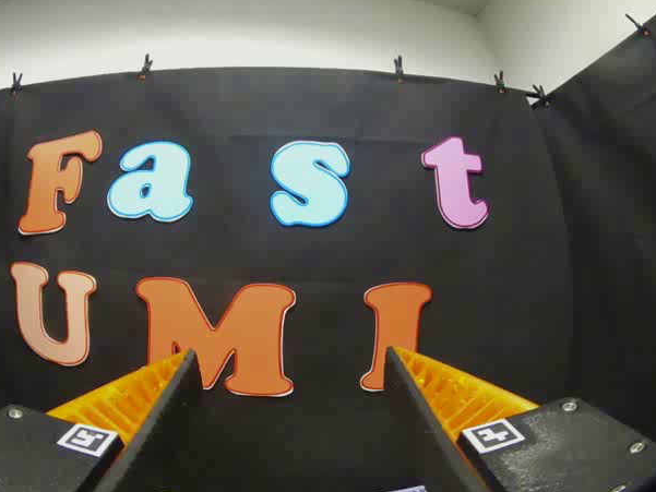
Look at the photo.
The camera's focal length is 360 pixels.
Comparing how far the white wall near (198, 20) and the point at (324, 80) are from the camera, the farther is the white wall near (198, 20).
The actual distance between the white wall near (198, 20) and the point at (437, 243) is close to 187.8 centimeters.
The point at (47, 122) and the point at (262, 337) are 111.2 centimeters apart.
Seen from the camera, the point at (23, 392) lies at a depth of 69.7 centimeters.
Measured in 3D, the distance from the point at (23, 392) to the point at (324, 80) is 152.6 centimeters.
